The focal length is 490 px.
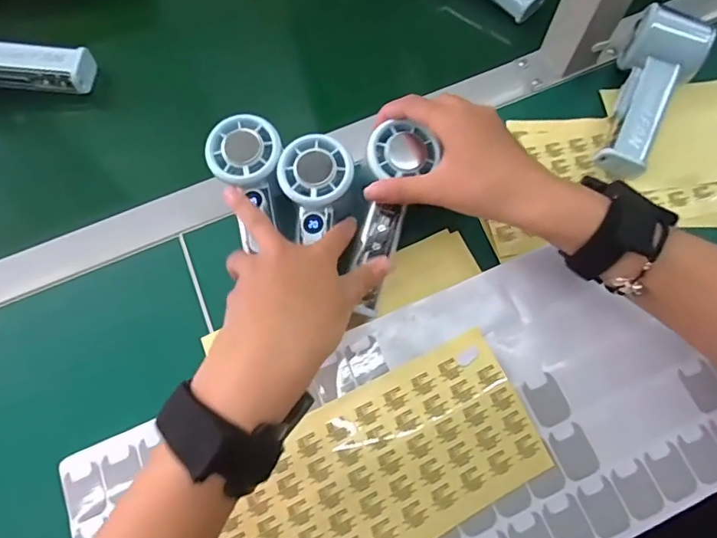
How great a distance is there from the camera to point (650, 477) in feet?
1.105

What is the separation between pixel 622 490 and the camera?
335 millimetres

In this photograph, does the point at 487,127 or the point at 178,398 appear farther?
the point at 487,127

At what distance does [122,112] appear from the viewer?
107.2cm

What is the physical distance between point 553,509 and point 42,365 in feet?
1.412

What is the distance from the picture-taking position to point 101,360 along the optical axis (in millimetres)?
484

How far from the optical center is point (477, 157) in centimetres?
32.5

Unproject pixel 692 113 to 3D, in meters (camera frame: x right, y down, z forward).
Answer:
(0.407, -0.189, 0.575)

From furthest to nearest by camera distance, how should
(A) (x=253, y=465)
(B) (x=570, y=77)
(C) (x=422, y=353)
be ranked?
(B) (x=570, y=77) > (C) (x=422, y=353) > (A) (x=253, y=465)

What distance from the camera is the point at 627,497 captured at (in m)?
0.333

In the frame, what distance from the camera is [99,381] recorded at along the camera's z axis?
1.570 ft

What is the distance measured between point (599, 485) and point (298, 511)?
7.95 inches

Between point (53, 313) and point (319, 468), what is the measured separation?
0.299 meters

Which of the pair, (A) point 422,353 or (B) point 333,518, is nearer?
(B) point 333,518

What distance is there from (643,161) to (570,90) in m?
0.114

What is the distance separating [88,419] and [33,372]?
2.53 inches

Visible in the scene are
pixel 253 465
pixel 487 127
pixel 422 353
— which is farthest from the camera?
pixel 422 353

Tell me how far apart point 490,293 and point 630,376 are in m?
0.115

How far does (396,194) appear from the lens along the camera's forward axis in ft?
1.163

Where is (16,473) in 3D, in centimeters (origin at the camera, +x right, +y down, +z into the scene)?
(-27.2, 16.1, 40.7)

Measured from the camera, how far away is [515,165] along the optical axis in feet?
1.037

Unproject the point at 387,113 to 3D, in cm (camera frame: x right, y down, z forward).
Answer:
(2.3, -12.0, 36.9)

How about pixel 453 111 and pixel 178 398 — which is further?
pixel 453 111
